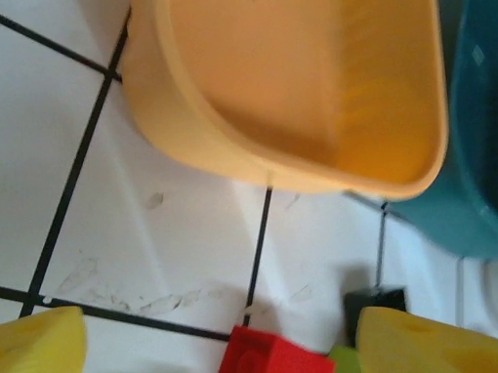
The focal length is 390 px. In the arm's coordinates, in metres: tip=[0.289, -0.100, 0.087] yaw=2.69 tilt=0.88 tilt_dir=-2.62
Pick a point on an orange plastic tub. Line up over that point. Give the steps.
Orange plastic tub: pixel (295, 65)
Where the gripper would land: (112, 305)
Offset right in the image ≈ 0.103 m
Offset up in the image ≈ 0.137 m
Image right, in the arm's axes = (cos(yaw), sin(yaw)) = (cos(2.69), sin(2.69)) = (-0.900, 0.436)
Image up, in the arm's axes = (-sin(yaw), cos(yaw)) = (-0.436, -0.900)
Move = offset right × image right + offset up × image up = 0.103 × (-0.900, 0.436) + 0.137 × (-0.436, -0.900) = (-0.152, -0.078) m
New position = tip + move = (0.289, -0.100) + (-0.152, -0.078) = (0.137, -0.178) m
Length of the move = √((-0.152)² + (-0.078)²) = 0.171 m
Lined up before the move (within 0.02 m)? 0.171 ≥ 0.02, so no
